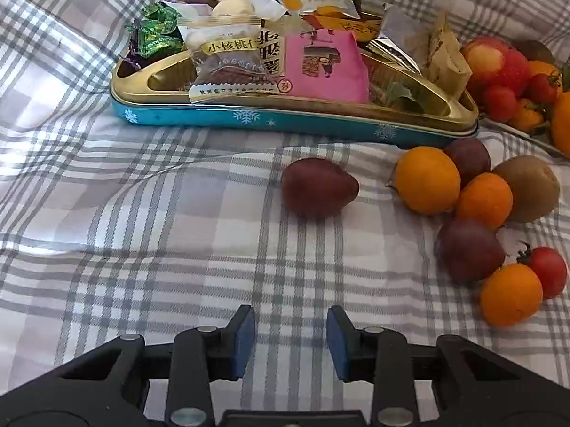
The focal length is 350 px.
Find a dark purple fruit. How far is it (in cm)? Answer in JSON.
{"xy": [319, 188], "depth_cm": 19.1}
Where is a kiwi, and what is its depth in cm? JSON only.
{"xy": [527, 188], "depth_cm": 19.8}
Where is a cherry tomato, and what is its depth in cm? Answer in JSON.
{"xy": [548, 271], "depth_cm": 17.9}
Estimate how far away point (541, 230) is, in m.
0.228
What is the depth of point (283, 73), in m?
0.231
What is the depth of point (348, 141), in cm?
24.1
